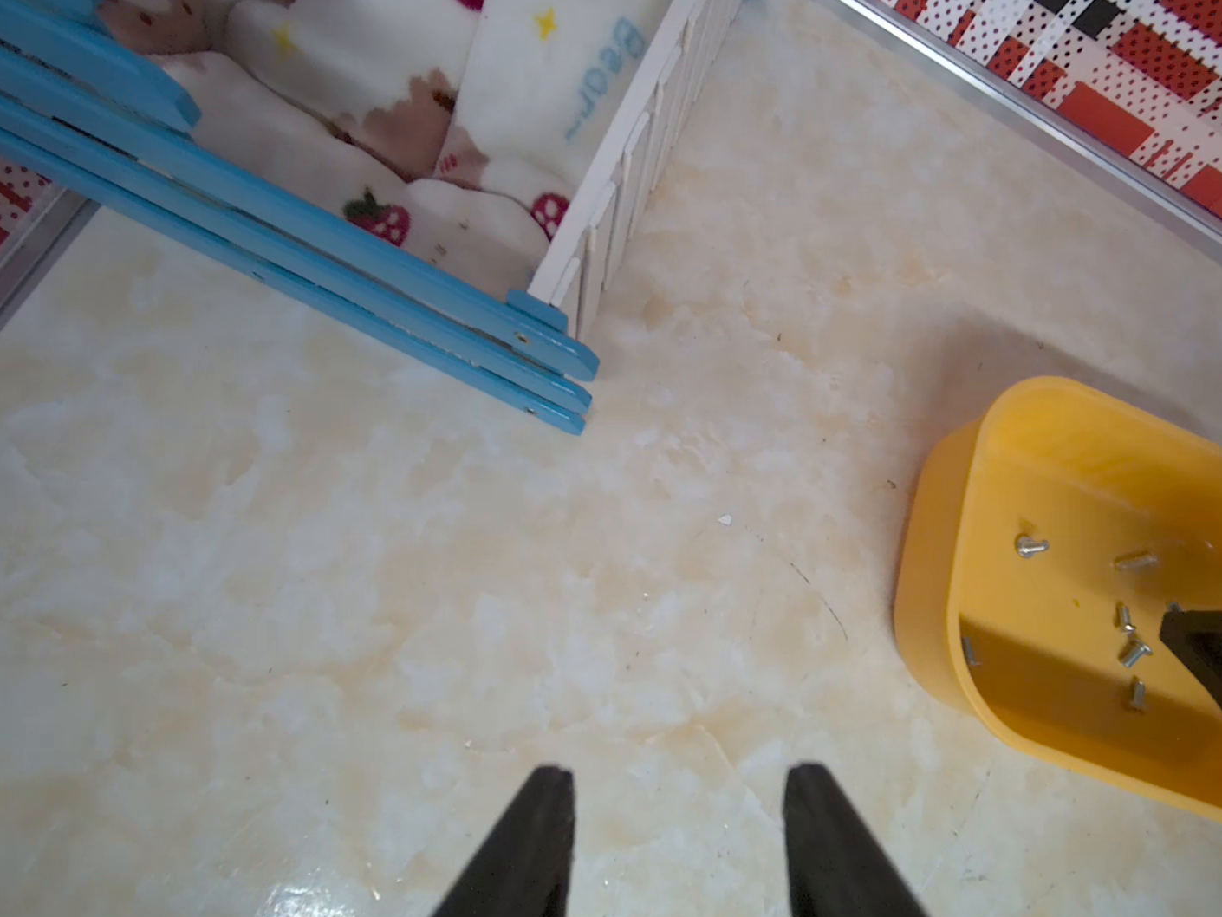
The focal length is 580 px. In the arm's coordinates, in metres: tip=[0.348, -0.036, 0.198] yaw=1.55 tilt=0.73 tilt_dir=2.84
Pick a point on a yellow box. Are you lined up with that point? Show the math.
Yellow box: pixel (1065, 468)
Spot straight below the gripper: (574, 681)
Error right in the picture ≈ 0.278 m
Error up in the picture ≈ 0.105 m
Picture right, in the arm's axes = (cos(yaw), sin(yaw)) = (cos(1.55), sin(1.55)) = (0.021, 1.000)
Picture up, in the arm's axes = (-sin(yaw), cos(yaw)) = (-1.000, 0.021)
Move = error right × picture right + error up × picture up = 0.278 × (0.021, 1.000) + 0.105 × (-1.000, 0.021) = (-0.099, 0.280) m
Target = tip + move = (0.348, -0.036) + (-0.099, 0.280) = (0.249, 0.244) m
Length of the move = √((-0.099)² + 0.280²) = 0.297 m
Lined up (within 0.02 m)? 0.297 ≥ 0.02, so no
